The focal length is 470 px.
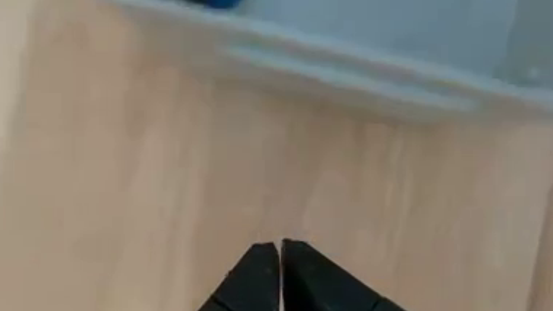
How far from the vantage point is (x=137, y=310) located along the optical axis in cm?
16.0

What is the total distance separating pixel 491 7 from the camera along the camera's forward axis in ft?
0.573

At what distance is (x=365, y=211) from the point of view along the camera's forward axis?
16.9cm

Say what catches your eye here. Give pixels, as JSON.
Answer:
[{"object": "tray", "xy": [344, 50]}]

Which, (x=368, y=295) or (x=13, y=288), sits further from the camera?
(x=13, y=288)

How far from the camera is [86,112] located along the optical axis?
0.527ft

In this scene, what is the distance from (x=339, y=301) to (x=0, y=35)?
15.2 cm

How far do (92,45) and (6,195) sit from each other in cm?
6.1

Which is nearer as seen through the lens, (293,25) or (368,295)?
(368,295)

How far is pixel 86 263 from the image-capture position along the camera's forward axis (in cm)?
15.9

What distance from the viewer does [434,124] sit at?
0.172 meters

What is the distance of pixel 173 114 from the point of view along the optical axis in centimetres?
16.3

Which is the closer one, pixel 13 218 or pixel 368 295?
pixel 368 295

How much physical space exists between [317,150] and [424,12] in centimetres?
6.1

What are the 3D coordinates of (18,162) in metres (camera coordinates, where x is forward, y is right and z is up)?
(0.158, -0.091, -0.002)

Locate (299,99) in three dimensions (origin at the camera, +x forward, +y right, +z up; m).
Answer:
(0.168, 0.007, 0.019)

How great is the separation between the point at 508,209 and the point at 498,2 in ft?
0.241

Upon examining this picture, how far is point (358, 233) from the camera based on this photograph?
0.552ft
